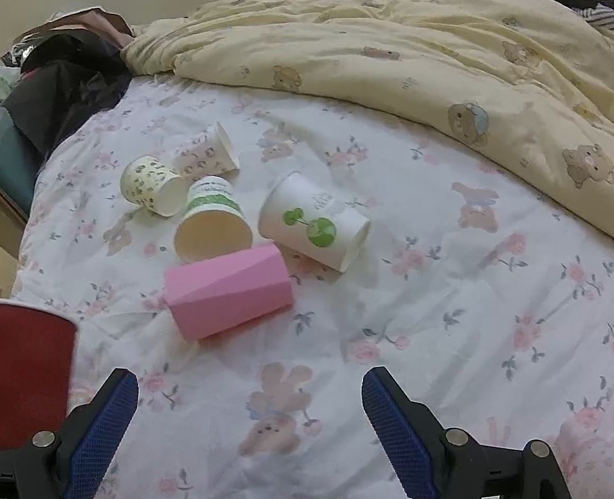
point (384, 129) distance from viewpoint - 15 inches
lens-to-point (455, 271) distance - 10 inches
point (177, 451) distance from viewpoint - 8 inches
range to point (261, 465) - 7 inches
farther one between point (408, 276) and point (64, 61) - point (64, 61)
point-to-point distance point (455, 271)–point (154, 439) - 12 inches
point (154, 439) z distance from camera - 8 inches
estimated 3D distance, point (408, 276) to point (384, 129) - 8 inches
